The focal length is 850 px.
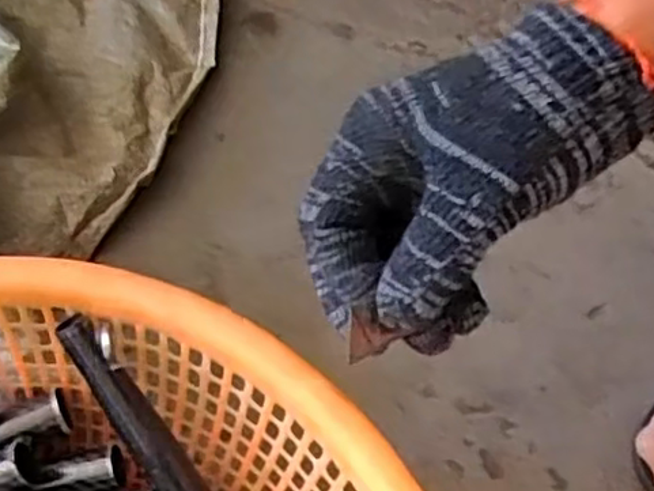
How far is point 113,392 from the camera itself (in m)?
0.38

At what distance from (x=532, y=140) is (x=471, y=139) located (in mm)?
19

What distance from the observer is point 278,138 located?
571 millimetres

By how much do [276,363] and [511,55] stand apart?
0.15 meters

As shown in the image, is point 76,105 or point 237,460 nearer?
point 237,460

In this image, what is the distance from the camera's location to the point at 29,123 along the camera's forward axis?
1.713 ft

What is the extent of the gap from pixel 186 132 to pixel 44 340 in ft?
0.67

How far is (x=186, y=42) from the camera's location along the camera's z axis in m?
0.59

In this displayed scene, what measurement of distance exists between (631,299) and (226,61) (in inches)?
11.99

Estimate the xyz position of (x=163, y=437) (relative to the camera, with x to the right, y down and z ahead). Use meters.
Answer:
(-0.077, 0.091, 0.391)

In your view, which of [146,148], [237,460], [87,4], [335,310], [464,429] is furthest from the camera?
[87,4]

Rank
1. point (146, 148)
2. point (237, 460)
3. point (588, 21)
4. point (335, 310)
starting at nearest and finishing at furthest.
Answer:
point (588, 21) < point (335, 310) < point (237, 460) < point (146, 148)

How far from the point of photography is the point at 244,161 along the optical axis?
0.56m

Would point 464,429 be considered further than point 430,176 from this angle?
Yes

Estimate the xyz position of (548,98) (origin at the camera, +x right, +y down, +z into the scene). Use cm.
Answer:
(7.0, -4.6, 28.2)

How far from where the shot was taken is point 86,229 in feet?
1.67

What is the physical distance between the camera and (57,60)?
58.7cm

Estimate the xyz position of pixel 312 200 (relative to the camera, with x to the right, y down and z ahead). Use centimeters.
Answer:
(-0.6, -1.6, 30.5)

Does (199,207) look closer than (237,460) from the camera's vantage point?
No

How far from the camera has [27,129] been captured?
1.724 ft

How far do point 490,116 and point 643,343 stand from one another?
0.955ft

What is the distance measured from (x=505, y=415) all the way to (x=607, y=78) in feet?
0.84

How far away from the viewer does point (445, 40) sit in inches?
24.75
